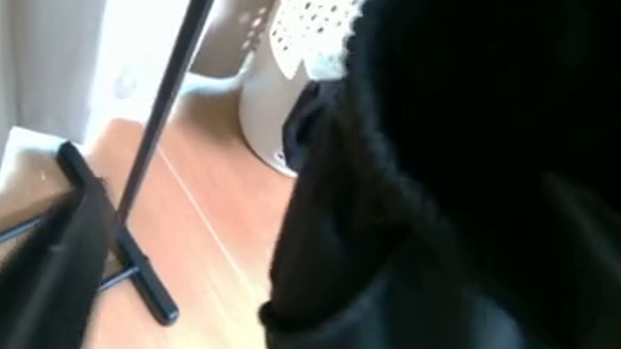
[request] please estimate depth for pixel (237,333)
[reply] 42.6 inches.
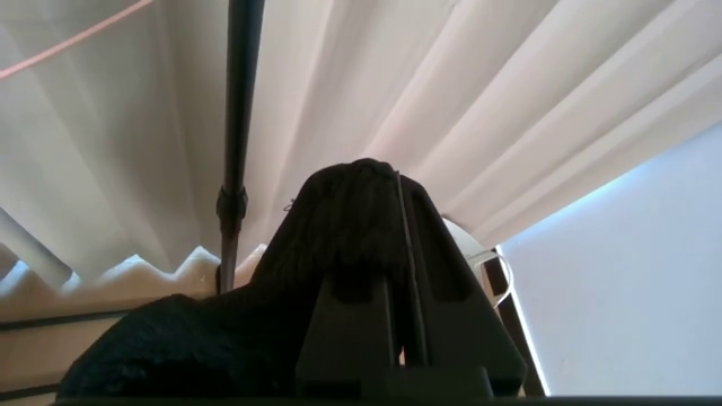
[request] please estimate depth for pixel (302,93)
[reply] 23.8 inches.
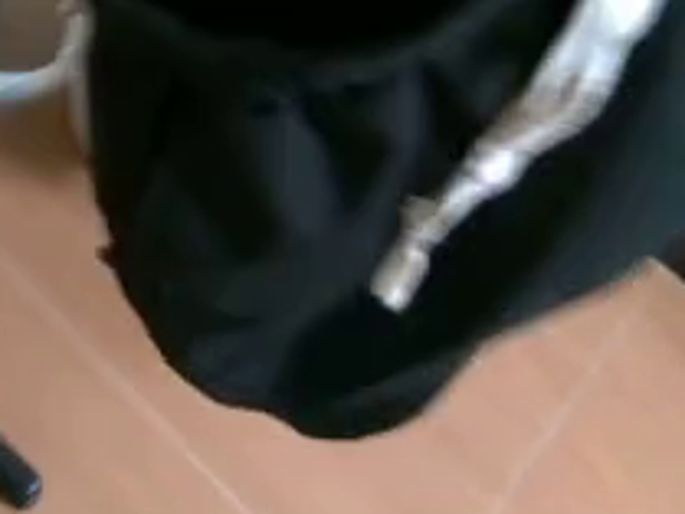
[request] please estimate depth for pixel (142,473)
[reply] 46.0 inches.
